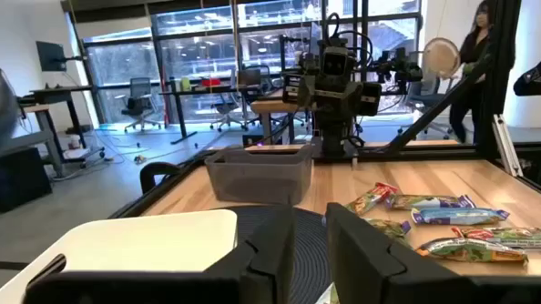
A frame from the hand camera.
Would the gripper still be short of the Chewy bar seen at [444, 217] after advancing 21 cm in the direction it points? (Y/N)
=> Y
how much to nudge the hand left or right for the Chewy bar seen at [444, 217]
Reply in plain English.
=> 23.3 cm right, roughly.
